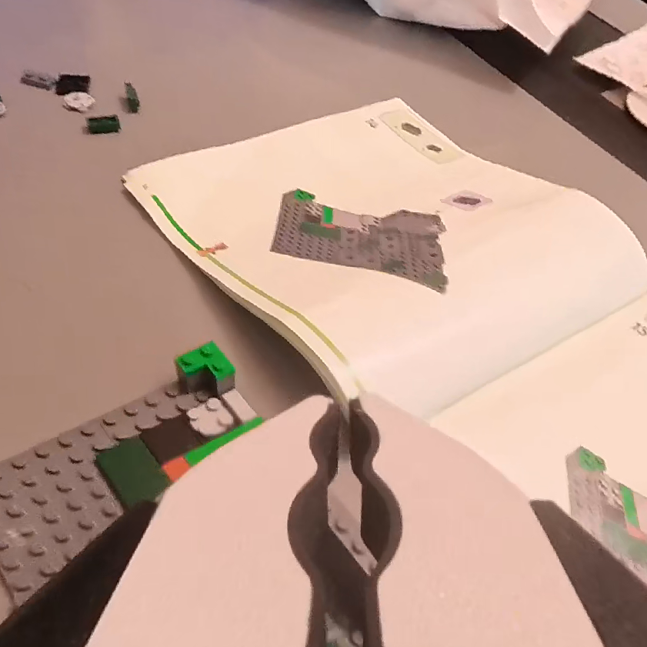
1. Is the grey baseplate at (41,503) nearer to the point the photo was taken from than the open instruction booklet at (446,279)?
Yes.
2. Find the depth of the spot at (423,25). A rough figure will do. Use a full sentence.
Measured from the camera, the spot at (423,25) is 0.48 metres away.
3. Which is more close to camera, the spot at (205,221) or the spot at (322,359)? Use a full sentence.
For the spot at (205,221) versus the spot at (322,359), closer to the camera is the spot at (322,359).
4. Camera-to-spot at (398,372) range? A rough figure will do. Use a full sentence.
The spot at (398,372) lies at roughly 0.23 metres from the camera.
